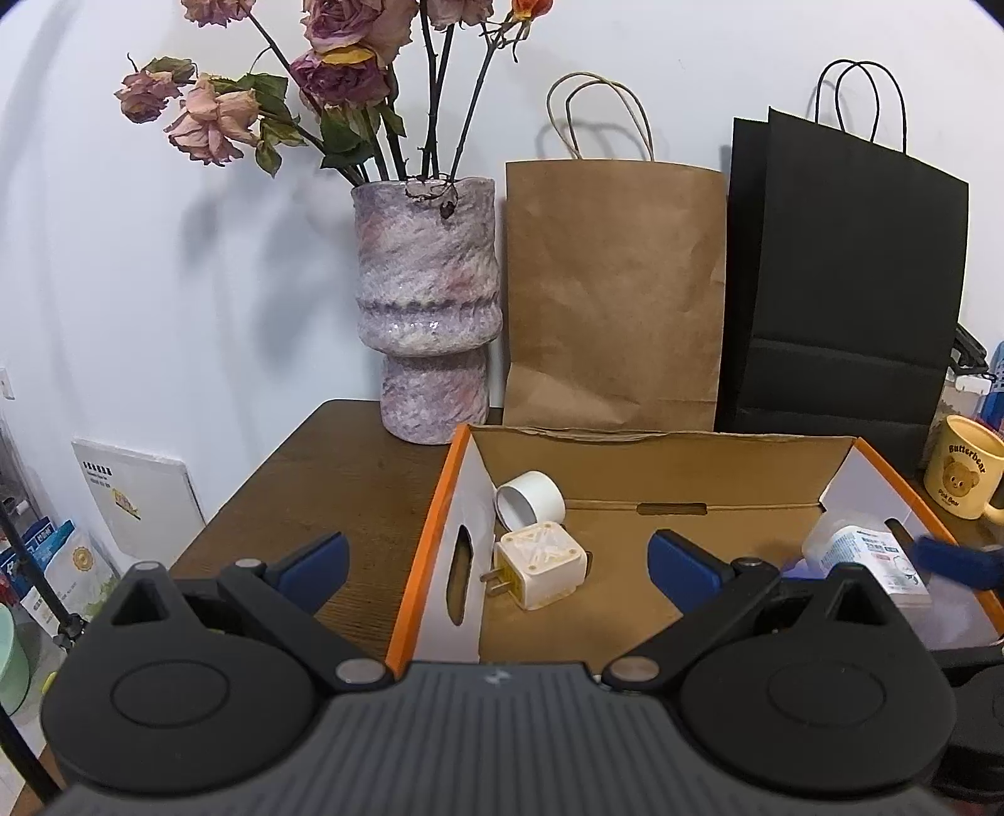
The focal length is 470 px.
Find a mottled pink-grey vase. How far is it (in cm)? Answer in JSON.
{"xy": [427, 299], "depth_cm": 36.2}
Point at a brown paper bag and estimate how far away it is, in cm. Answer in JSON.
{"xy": [615, 247], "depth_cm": 38.5}
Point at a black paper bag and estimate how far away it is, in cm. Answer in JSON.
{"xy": [845, 233], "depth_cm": 29.6}
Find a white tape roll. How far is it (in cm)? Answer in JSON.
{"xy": [528, 499], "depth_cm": 29.8}
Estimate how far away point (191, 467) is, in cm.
67.9
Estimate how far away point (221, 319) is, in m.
0.543
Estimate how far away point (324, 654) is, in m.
0.062
